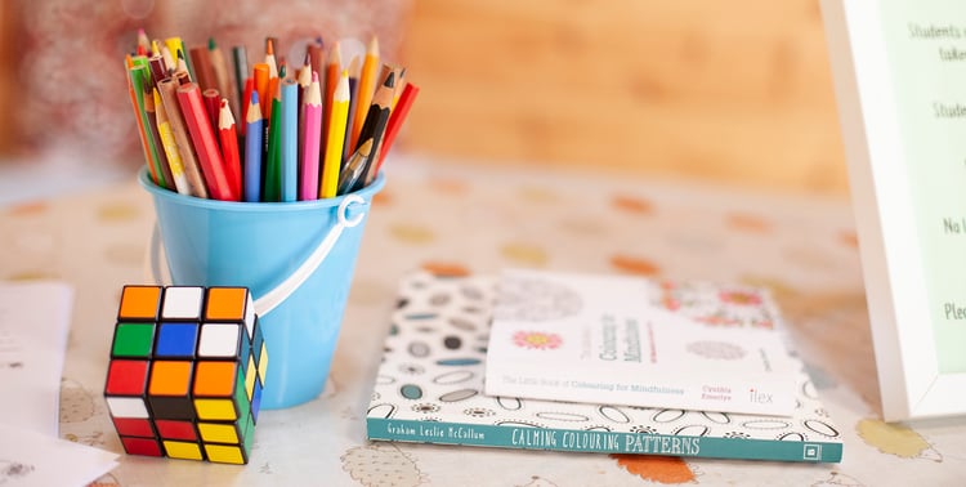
Could you work out the distance between the pink pencil at (312, 141) and the bundle of colored pencils at (274, 115)? In cm, please.
=> Approx. 2.2 cm
Teleop here, how wide is the yellow pencil at (335, 138) so I can set the jaws? In cm, please.
=> Approx. 0.8 cm
What gripper opening do I need for the pink pencil at (312, 141)? In cm, please.
=> Approx. 0.7 cm
